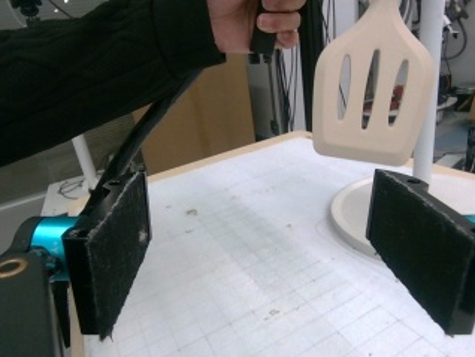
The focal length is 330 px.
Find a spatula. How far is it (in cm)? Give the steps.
Location: (378, 139)
Opposite edges: (315, 70), (430, 88)
Size in pixels = √((430 - 315)² + (88 - 70)²) = 116 px
Physical size ≈ 7.4 cm
Depth = focal length × physical size / size in pixels = 330 × 7.4 / 116 = 21.1 cm
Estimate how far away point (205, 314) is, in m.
0.305
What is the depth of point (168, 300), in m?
0.330
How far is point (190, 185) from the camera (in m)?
0.597
